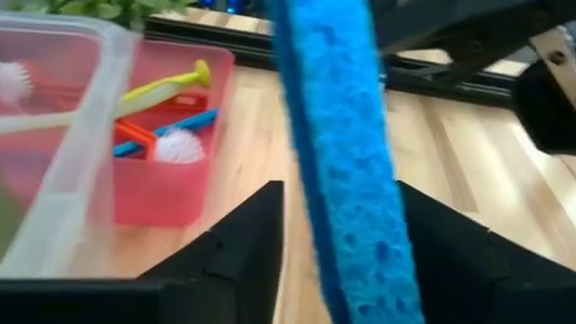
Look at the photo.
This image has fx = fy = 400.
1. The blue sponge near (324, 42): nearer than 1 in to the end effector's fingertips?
No.
